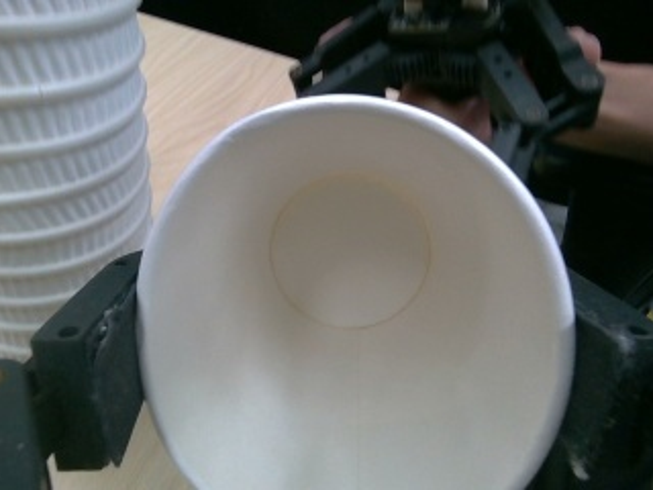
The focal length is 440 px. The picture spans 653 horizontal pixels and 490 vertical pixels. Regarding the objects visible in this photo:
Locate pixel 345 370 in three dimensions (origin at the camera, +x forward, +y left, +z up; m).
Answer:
(0.107, -0.004, -0.030)

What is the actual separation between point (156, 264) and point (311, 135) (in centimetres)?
3.5

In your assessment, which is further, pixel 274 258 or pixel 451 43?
pixel 451 43

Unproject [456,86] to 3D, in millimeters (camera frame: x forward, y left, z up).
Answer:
(212, -60, 74)

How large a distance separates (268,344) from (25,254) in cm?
8.4

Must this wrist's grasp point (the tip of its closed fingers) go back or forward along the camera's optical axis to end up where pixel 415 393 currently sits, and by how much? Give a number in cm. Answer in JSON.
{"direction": "back", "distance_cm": 1.8}

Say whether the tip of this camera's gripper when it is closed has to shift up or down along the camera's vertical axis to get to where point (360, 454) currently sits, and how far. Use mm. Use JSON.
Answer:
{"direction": "down", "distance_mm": 34}

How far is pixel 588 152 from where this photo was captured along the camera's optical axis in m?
0.385

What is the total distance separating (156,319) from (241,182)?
0.030 meters

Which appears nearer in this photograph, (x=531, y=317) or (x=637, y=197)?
(x=531, y=317)

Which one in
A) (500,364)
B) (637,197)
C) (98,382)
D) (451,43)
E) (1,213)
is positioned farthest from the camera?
(637,197)

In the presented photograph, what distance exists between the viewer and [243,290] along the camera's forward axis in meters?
0.102

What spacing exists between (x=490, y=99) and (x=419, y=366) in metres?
0.134

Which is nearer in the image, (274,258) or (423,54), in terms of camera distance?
(274,258)

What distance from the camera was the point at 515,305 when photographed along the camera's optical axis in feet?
0.260

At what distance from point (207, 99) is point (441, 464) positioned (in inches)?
15.27

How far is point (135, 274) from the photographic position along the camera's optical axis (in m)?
0.078

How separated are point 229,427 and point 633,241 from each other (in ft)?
1.379

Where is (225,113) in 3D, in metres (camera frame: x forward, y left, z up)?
(0.391, 0.091, 0.118)

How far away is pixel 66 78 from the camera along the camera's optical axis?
10.3cm

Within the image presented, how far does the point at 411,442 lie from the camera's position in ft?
0.289

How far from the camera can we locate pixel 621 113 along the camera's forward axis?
13.18 inches

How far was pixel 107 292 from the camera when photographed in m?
0.071

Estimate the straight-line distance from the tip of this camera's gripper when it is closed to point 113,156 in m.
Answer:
0.074

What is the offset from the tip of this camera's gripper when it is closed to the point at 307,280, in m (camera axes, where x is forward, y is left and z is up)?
(0.007, 0.005, -0.002)

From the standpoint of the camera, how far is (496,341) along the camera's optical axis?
3.33 inches

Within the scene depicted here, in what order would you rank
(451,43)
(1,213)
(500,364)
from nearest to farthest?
(500,364) < (1,213) < (451,43)
